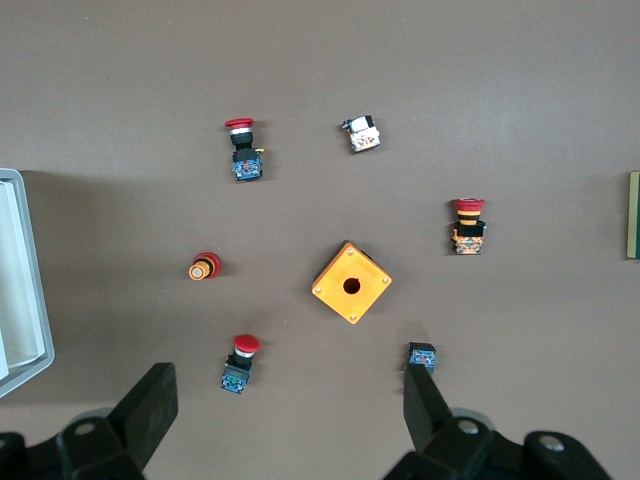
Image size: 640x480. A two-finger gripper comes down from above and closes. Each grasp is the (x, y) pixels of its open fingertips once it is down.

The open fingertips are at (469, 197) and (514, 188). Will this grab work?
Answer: No

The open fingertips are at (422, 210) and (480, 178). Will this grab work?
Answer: No

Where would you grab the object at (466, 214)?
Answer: [[445, 225], [488, 225]]

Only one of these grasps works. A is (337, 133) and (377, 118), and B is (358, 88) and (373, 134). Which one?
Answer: A

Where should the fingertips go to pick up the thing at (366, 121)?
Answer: [[341, 140], [381, 128]]

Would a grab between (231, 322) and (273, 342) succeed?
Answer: No

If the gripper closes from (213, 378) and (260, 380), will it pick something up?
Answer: Yes

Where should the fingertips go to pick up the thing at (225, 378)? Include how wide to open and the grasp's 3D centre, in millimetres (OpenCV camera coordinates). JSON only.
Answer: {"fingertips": [[221, 353], [259, 367]], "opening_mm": 58, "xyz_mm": [-121, 171, 568]}

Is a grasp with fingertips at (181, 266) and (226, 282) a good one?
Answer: Yes

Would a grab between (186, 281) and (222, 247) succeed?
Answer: Yes

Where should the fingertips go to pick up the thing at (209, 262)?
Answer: [[200, 249], [211, 284]]

